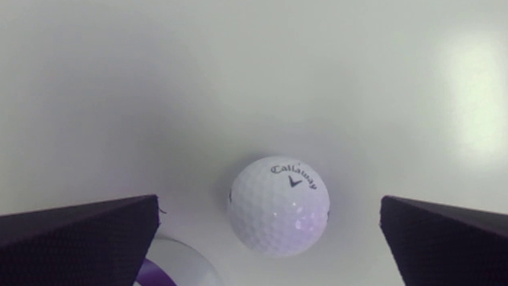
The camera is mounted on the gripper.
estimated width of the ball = 41 millimetres
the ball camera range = 138 millimetres
